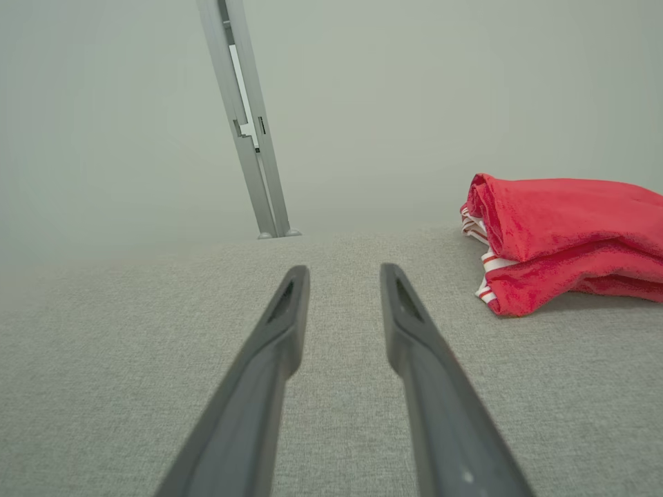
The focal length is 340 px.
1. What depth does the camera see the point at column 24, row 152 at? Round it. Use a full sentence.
The distance from the camera to the point at column 24, row 152 is 76 centimetres.
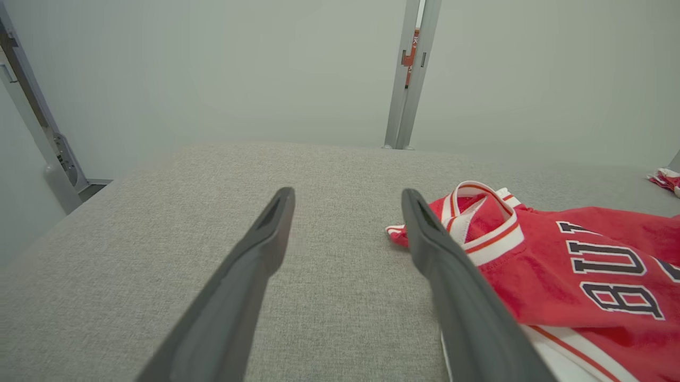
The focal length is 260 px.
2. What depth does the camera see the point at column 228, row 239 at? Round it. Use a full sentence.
The distance from the camera to the point at column 228, row 239 is 25 centimetres.
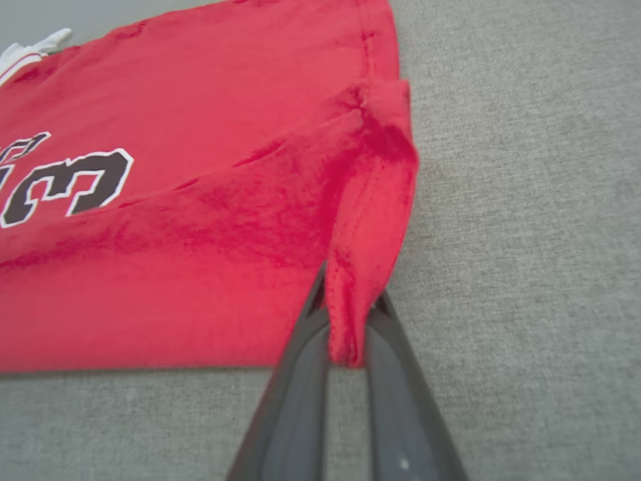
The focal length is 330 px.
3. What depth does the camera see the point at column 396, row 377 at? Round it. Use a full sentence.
The distance from the camera to the point at column 396, row 377 is 6 centimetres.
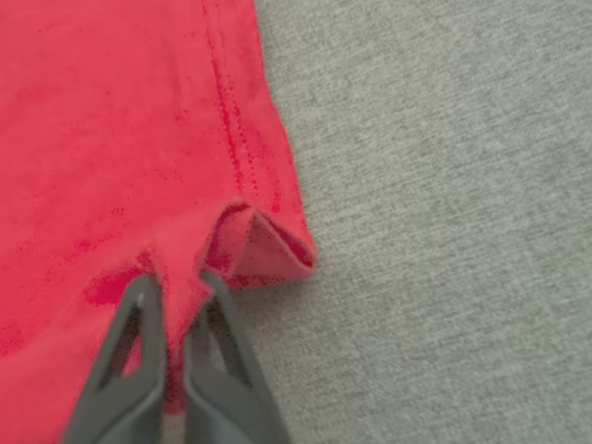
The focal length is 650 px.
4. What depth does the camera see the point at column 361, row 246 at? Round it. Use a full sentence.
The distance from the camera to the point at column 361, row 246 is 17 centimetres.
